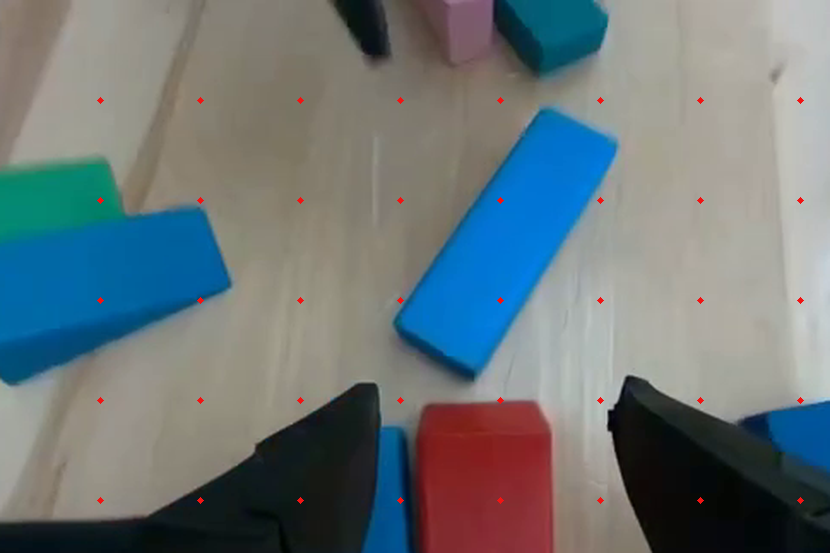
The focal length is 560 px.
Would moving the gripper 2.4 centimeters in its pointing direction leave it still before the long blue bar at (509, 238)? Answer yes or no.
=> yes
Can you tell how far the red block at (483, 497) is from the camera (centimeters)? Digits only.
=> 11.5
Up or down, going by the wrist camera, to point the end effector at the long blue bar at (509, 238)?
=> up
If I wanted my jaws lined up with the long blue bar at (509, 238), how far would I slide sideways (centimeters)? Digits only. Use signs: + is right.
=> +0.6
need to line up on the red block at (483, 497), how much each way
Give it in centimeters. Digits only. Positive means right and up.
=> (-0.2, -2.1)
